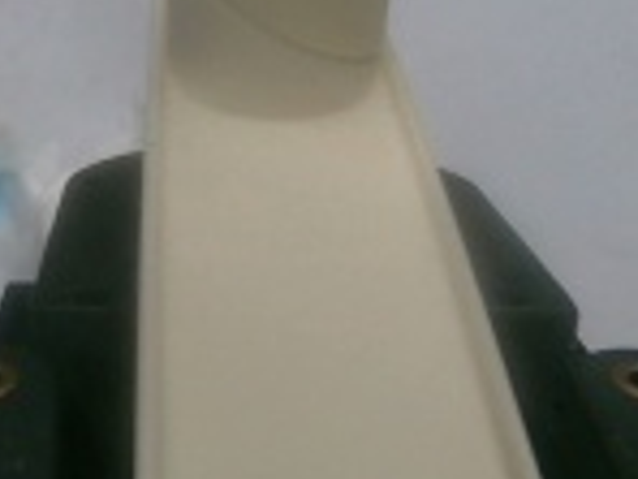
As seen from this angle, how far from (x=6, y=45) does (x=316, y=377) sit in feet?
0.890

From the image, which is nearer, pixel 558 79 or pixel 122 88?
pixel 122 88

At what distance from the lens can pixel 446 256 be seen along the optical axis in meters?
0.087

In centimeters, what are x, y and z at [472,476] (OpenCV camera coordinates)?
(1.1, 1.7, 7.2)

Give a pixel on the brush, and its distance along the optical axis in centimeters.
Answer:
(312, 403), 7.5 centimeters

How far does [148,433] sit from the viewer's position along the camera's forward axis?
0.235 feet

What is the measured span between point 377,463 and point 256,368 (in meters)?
0.012

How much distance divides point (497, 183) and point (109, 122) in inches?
4.74

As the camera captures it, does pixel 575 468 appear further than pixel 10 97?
No

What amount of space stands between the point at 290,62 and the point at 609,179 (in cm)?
22.2

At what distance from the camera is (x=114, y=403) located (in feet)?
0.255

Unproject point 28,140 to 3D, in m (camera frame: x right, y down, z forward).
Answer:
(-0.090, -0.031, 0.280)

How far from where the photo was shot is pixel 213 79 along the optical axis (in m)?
0.096

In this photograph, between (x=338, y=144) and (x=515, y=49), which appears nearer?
(x=338, y=144)

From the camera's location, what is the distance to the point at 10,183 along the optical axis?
265mm

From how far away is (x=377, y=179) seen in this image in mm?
92

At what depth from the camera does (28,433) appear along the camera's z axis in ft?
0.212

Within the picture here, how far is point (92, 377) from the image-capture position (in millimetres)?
78
